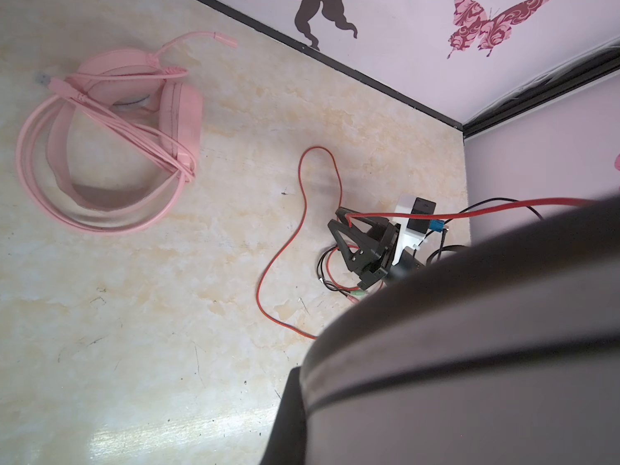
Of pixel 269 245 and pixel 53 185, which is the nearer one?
pixel 53 185

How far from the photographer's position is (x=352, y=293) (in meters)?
0.549

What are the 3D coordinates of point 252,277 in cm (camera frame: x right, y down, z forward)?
(-9.4, 6.8, 45.8)

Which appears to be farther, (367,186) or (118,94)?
(367,186)

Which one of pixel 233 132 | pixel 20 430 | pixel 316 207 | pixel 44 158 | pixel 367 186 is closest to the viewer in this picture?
pixel 20 430

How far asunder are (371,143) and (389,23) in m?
0.224

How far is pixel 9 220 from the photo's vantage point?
32.7 cm

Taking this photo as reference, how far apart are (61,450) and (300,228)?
1.329 feet

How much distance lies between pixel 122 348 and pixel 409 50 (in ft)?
2.470

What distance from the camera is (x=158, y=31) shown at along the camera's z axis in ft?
1.426

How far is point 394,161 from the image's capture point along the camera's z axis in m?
0.660

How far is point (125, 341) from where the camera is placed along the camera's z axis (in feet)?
1.202

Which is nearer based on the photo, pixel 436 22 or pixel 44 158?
pixel 44 158

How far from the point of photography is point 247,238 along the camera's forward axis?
46.2 centimetres

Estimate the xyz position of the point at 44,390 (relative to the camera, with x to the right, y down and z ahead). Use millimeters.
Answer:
(-302, 168, 324)

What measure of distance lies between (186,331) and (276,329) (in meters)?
0.137

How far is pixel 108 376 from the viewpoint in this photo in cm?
35.3

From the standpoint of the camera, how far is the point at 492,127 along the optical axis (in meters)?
0.816

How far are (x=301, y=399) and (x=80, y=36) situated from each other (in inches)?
20.93

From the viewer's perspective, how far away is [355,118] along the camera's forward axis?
0.617 metres

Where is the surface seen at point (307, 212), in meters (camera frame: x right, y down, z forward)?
(-0.004, -0.036, 0.524)

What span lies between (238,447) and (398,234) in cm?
37.2

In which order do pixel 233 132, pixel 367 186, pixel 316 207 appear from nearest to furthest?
pixel 233 132 < pixel 316 207 < pixel 367 186
